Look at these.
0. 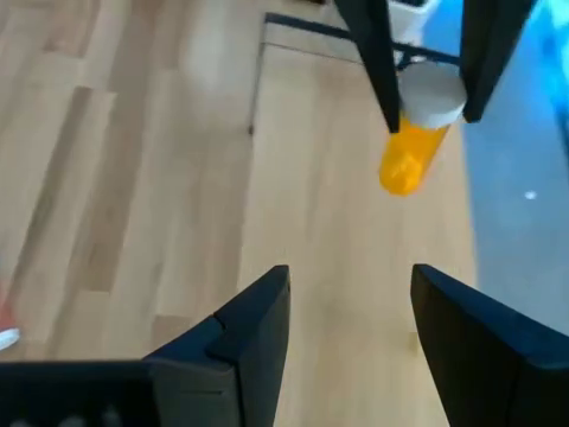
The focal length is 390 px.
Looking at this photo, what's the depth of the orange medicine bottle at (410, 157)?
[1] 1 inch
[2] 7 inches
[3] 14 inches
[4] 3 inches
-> [2] 7 inches
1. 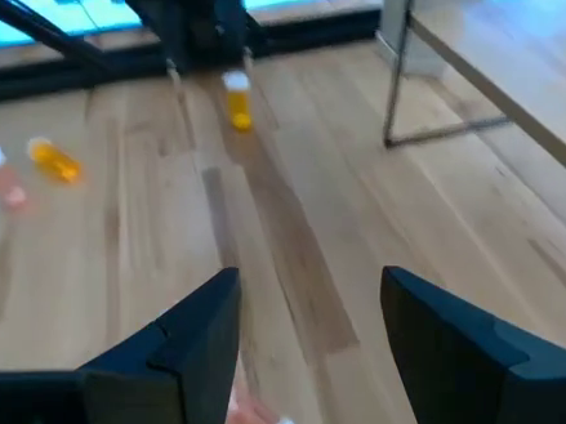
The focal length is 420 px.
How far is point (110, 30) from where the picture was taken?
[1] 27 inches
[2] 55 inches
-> [1] 27 inches
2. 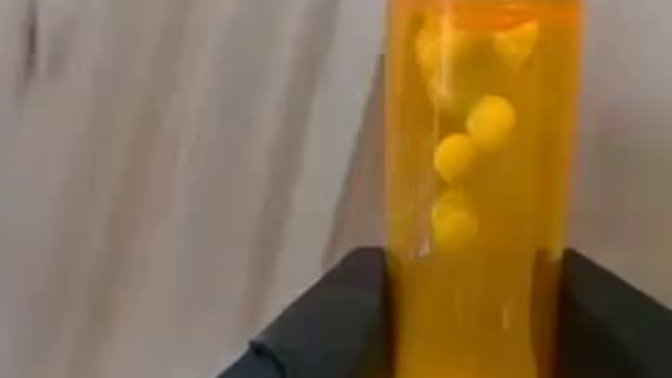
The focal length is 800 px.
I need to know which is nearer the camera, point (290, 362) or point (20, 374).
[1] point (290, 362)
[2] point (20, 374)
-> [1] point (290, 362)
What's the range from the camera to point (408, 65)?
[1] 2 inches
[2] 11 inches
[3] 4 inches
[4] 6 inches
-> [3] 4 inches
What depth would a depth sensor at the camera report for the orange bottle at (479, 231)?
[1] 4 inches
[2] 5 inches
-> [1] 4 inches
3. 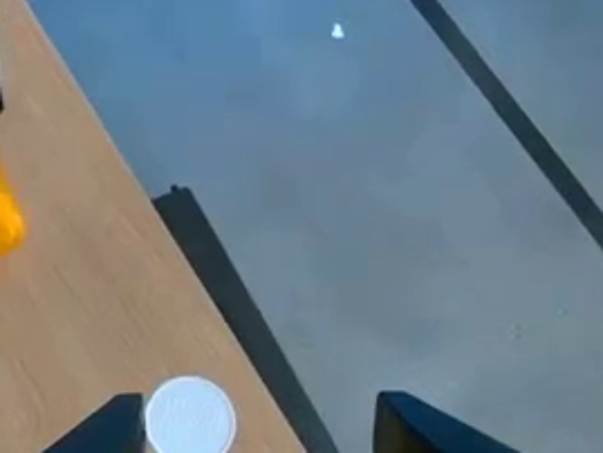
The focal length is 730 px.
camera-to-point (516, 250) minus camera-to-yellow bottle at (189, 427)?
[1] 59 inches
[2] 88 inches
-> [1] 59 inches
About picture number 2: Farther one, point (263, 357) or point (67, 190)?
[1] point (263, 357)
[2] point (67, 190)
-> [2] point (67, 190)
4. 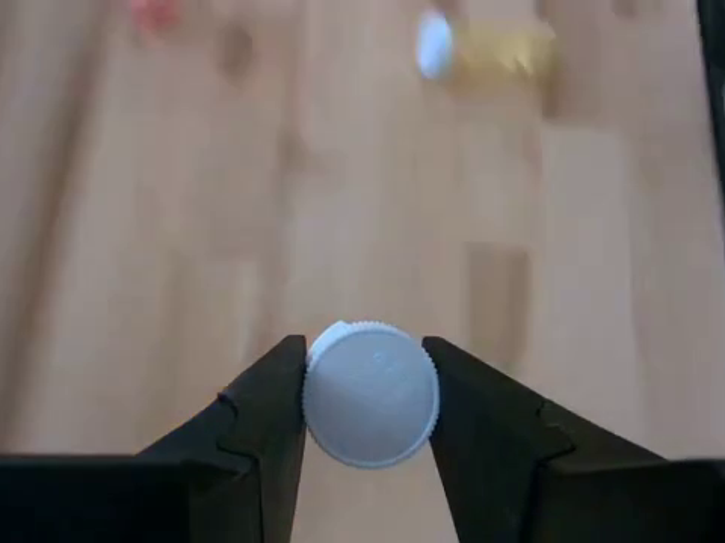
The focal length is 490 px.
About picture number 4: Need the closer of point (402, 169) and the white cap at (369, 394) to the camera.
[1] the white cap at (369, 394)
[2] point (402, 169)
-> [1] the white cap at (369, 394)
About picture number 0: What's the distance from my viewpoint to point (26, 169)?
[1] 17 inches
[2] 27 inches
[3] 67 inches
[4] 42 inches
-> [1] 17 inches
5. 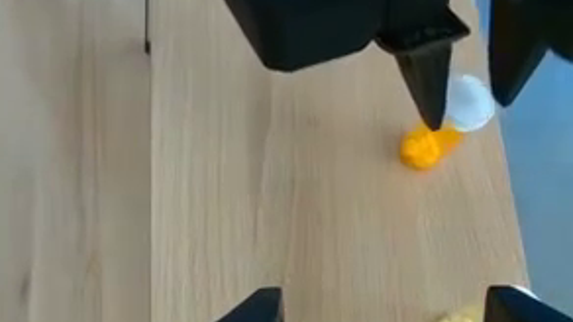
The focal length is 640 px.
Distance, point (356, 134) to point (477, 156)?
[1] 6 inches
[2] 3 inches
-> [2] 3 inches
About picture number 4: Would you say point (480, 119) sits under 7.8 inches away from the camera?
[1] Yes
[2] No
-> [2] No
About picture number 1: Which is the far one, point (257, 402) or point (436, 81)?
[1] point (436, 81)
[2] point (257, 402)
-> [1] point (436, 81)
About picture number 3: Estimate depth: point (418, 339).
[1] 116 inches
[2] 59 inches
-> [2] 59 inches
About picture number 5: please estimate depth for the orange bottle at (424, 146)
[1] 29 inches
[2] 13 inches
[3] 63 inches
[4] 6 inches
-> [2] 13 inches
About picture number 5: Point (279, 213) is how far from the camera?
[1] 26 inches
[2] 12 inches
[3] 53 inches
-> [2] 12 inches
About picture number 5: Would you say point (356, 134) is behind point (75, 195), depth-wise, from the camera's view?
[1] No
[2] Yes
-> [1] No
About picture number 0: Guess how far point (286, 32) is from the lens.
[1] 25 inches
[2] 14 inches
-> [2] 14 inches
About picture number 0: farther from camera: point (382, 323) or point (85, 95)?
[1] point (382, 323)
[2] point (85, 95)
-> [2] point (85, 95)
